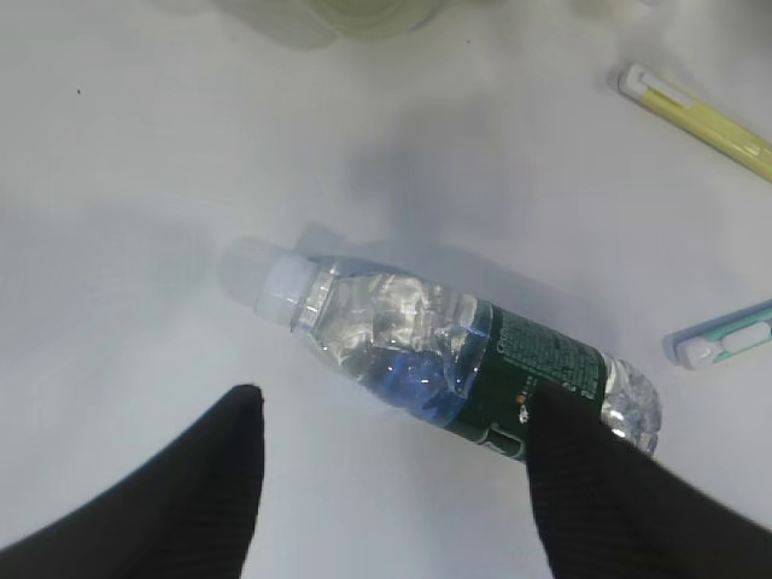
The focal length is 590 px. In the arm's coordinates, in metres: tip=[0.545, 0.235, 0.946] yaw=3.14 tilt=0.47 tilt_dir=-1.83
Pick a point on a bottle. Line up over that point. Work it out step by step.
Bottle: pixel (451, 358)
Where the gripper would land: (353, 370)
Offset right in the picture: about 0.039 m
Offset up in the picture: about 0.005 m
Picture right, in the arm's axes = (cos(yaw), sin(yaw)) = (cos(3.14), sin(3.14)) = (-1.000, 0.002)
Picture up, in the arm's axes = (-sin(yaw), cos(yaw)) = (-0.002, -1.000)
Move = offset right * picture right + offset up * picture up = 0.039 * (-1.000, 0.002) + 0.005 * (-0.002, -1.000) = (-0.039, -0.005) m
New position = tip + move = (0.545, 0.235) + (-0.039, -0.005) = (0.506, 0.230) m
Distance to move = sqrt((-0.039)^2 + (-0.005)^2) = 0.039 m
Lined up to begin with (within 0.02 m)? 0.039 >= 0.02, so no
